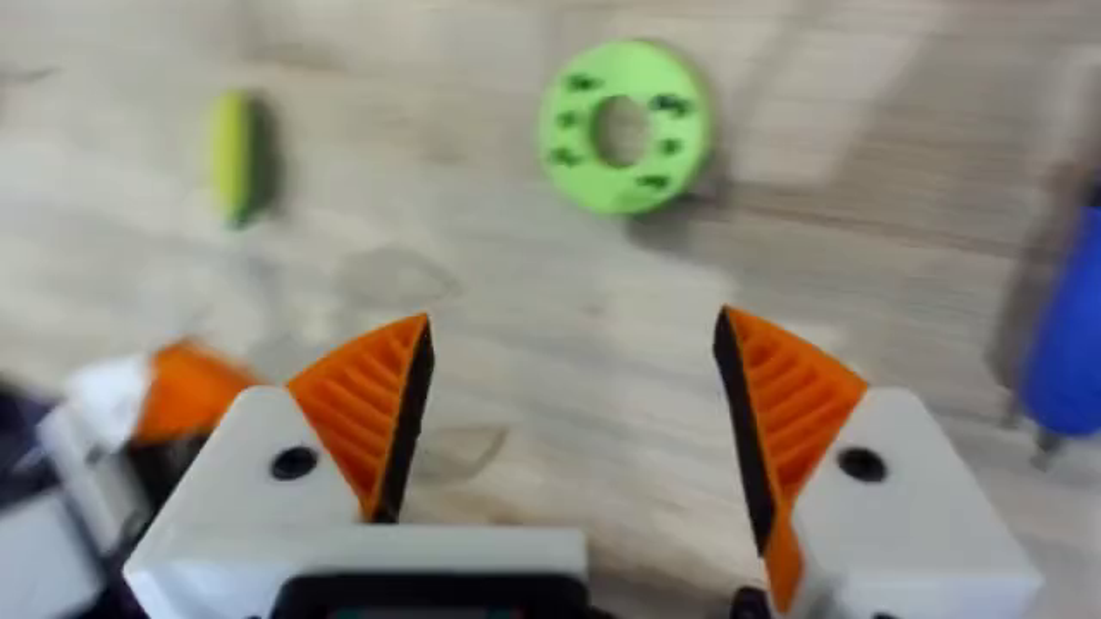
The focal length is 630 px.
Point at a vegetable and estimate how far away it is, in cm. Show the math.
Position in the image: (234, 157)
Endpoints: (243, 89), (248, 222)
Size in the image = √((248 - 243)² + (222 - 89)²) = 133 px
Physical size ≈ 9.0 cm
Distance from the camera = focal length × physical size / size in the image = 630 × 9.0 / 133 = 42.6 cm
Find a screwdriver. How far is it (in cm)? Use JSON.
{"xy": [1067, 327], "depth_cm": 26.2}
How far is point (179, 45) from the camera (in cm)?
44.7
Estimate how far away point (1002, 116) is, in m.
0.277
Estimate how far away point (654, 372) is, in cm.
38.5
